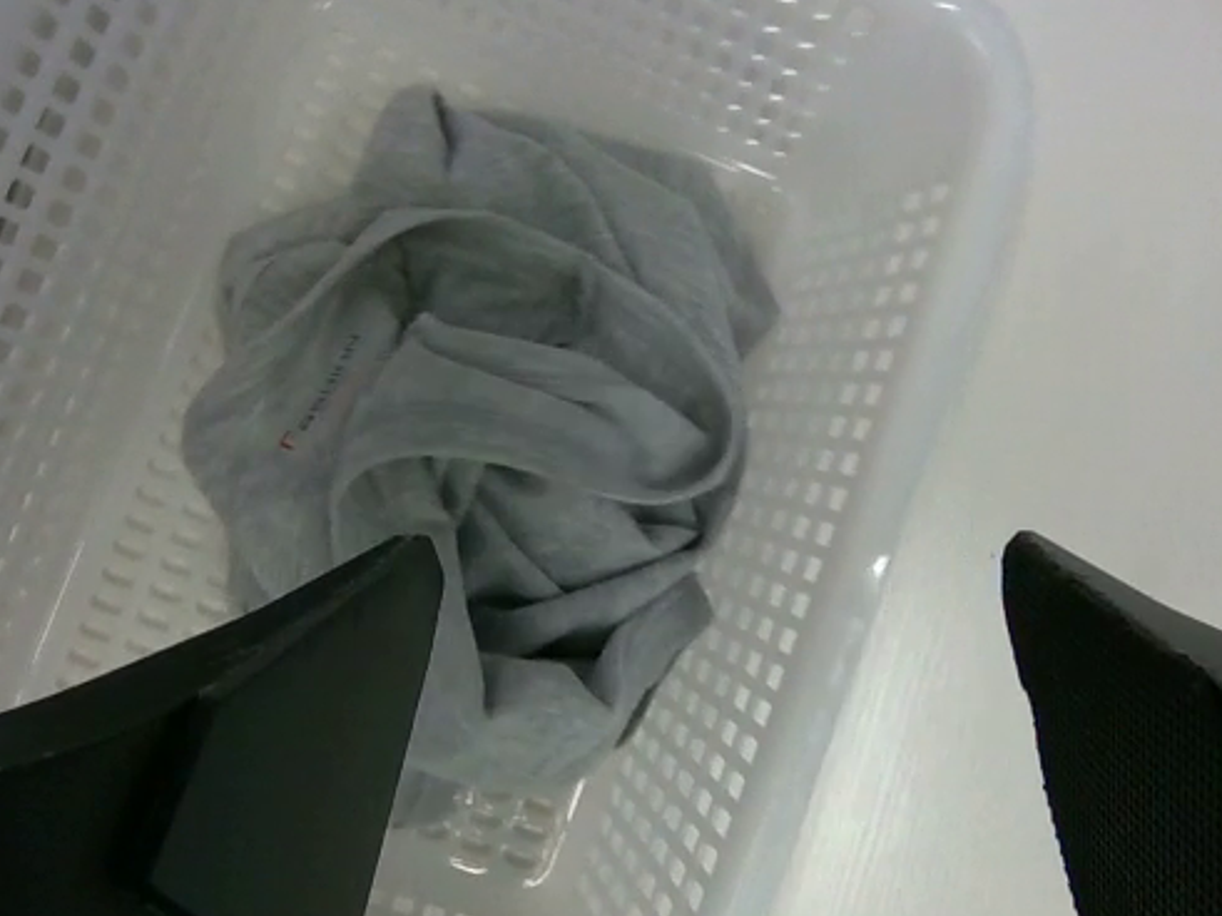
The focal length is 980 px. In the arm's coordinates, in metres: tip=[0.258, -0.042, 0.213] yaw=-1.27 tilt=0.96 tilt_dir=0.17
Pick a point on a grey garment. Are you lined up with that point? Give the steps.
Grey garment: at (489, 344)
Going straight down, the gripper lands at: (635, 534)
Offset right in the image: about -0.042 m
Offset up in the image: about 0.051 m
Image right, in the arm's axes = (cos(yaw), sin(yaw)) = (cos(-1.27), sin(-1.27)) = (0.296, -0.955)
Image up, in the arm's axes = (-sin(yaw), cos(yaw)) = (0.955, 0.296)
Move = offset right * image right + offset up * image up = -0.042 * (0.296, -0.955) + 0.051 * (0.955, 0.296) = (0.036, 0.055) m
Goal = tip + move = (0.258, -0.042) + (0.036, 0.055) = (0.294, 0.013) m
Distance to move = sqrt(0.036^2 + 0.055^2) = 0.066 m
Lined up (within 0.02 m)? 0.066 >= 0.02, so no
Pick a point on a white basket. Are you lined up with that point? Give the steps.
White basket: at (170, 31)
Going straight down, the gripper lands at: (635, 534)
Offset right in the image: about -0.139 m
Offset up in the image: about 0.151 m
Image right, in the arm's axes = (cos(yaw), sin(yaw)) = (cos(-1.27), sin(-1.27)) = (0.296, -0.955)
Image up, in the arm's axes = (-sin(yaw), cos(yaw)) = (0.955, 0.296)
Move = offset right * image right + offset up * image up = -0.139 * (0.296, -0.955) + 0.151 * (0.955, 0.296) = (0.103, 0.177) m
Goal = tip + move = (0.258, -0.042) + (0.103, 0.177) = (0.361, 0.135) m
Distance to move = sqrt(0.103^2 + 0.177^2) = 0.205 m
Lined up (within 0.02 m)? 0.205 >= 0.02, so no
